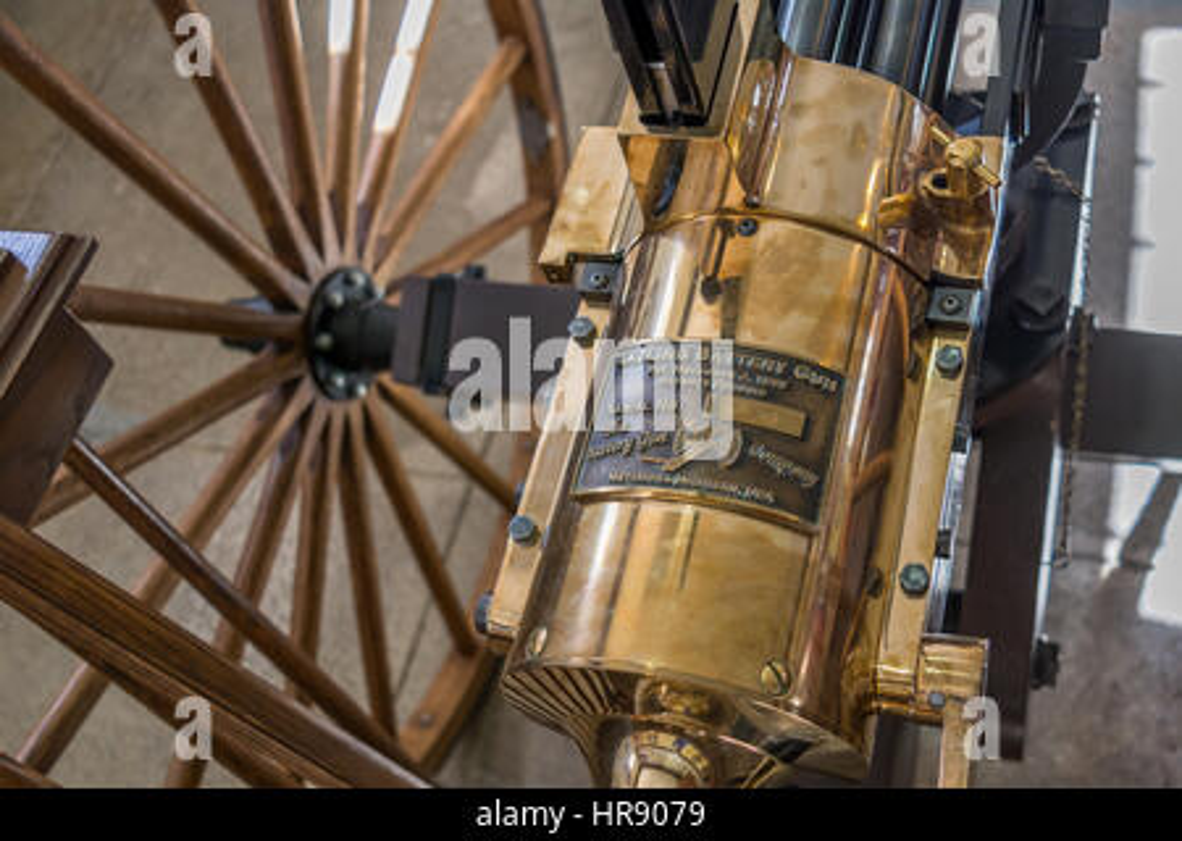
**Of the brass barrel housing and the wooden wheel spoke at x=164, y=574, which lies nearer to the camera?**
brass barrel housing

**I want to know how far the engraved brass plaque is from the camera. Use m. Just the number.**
1.26

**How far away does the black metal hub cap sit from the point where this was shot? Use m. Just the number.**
2.34

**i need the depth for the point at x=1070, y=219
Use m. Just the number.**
1.81

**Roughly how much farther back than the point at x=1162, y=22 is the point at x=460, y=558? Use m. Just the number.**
0.43

